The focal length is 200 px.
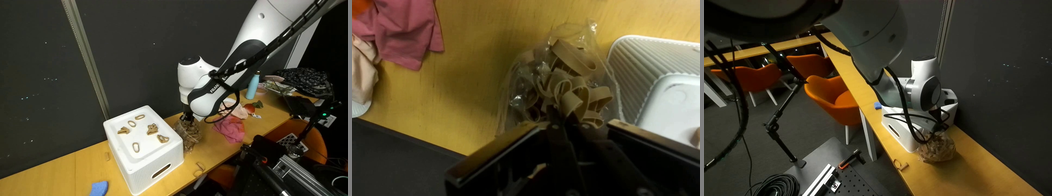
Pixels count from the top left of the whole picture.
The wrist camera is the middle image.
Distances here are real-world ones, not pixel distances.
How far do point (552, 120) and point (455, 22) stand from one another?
11.99 inches

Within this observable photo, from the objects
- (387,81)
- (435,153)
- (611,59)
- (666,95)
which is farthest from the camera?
(435,153)

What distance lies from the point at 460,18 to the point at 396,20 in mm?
101

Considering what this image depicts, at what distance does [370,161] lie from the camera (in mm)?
467

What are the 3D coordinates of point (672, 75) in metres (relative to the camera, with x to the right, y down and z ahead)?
(0.127, -0.020, 0.174)

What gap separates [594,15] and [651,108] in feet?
0.60

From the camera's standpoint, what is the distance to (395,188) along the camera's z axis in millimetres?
429

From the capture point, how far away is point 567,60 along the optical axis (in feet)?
0.62

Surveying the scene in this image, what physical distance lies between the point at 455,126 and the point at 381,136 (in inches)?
8.73

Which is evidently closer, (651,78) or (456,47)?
(651,78)

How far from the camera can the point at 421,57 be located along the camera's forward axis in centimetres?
39.2

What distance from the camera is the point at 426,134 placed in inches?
19.33

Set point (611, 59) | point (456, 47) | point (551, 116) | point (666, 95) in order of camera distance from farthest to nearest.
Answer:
1. point (456, 47)
2. point (611, 59)
3. point (666, 95)
4. point (551, 116)

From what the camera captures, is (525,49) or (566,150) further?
(525,49)

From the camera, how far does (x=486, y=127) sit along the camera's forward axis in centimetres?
44.4

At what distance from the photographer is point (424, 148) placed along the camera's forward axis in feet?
1.69

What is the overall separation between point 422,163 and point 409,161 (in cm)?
3.1

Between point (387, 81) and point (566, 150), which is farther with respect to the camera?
point (387, 81)

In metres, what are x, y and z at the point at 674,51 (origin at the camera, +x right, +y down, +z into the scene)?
(0.181, -0.057, 0.243)

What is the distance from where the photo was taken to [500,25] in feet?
1.13

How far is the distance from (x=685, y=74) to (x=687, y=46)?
143 mm

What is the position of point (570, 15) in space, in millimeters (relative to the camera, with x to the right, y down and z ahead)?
(71, -130, 314)

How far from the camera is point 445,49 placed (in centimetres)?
38.5
